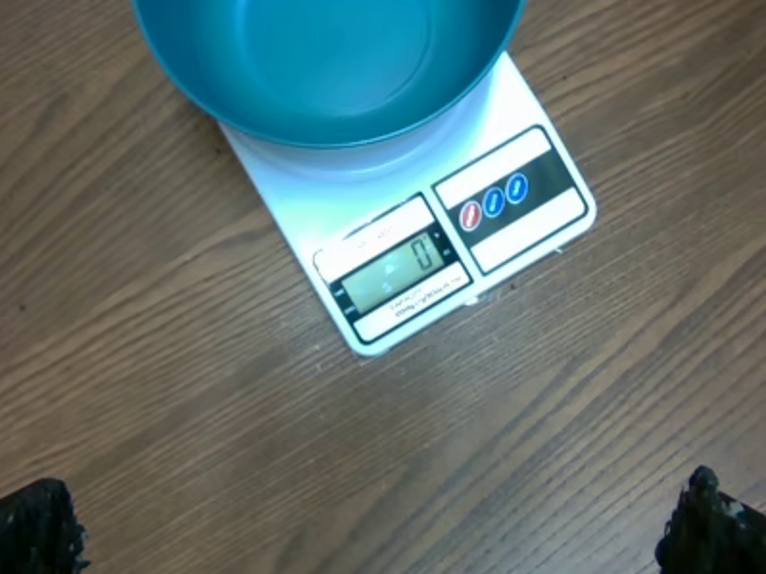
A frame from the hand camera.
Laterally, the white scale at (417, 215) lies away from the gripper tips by 0.018 m right.
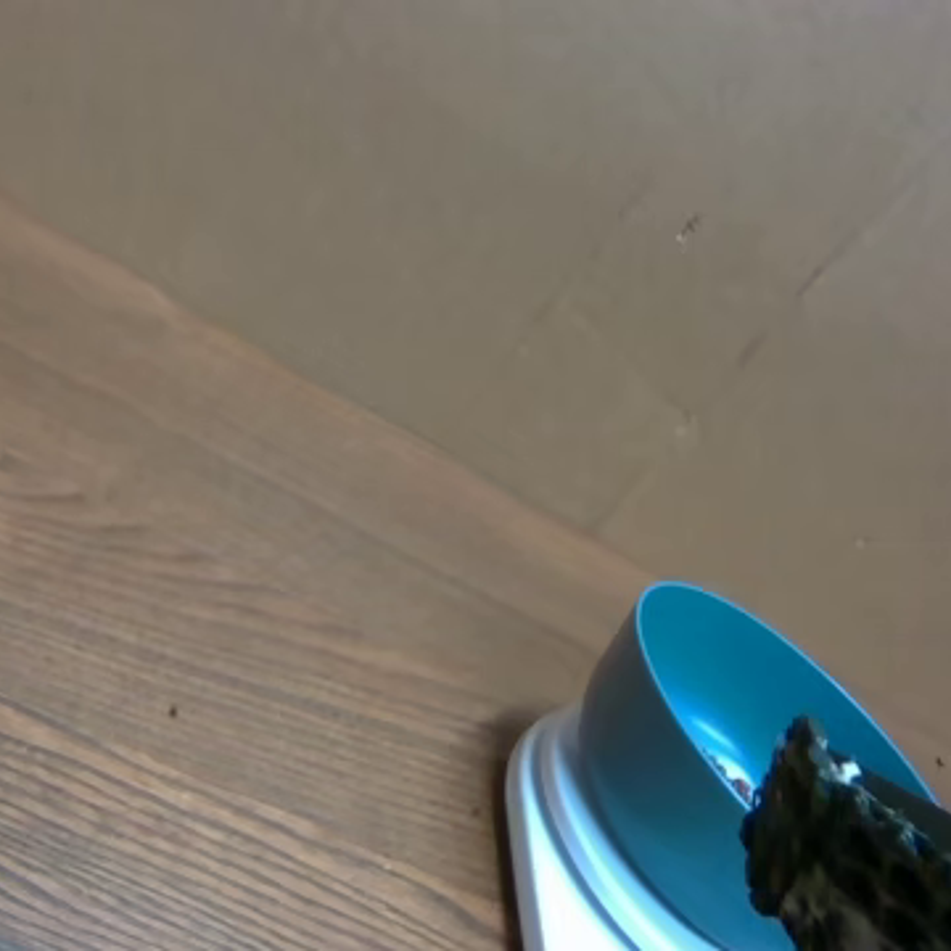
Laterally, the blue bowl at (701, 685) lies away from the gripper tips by 0.166 m right.
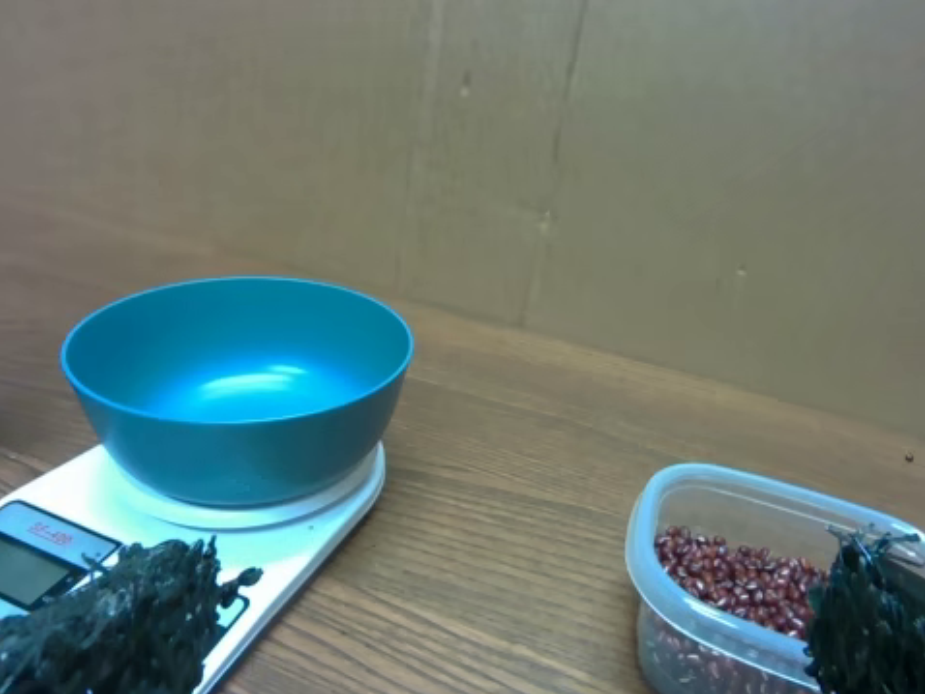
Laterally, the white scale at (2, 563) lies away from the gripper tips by 0.234 m left.
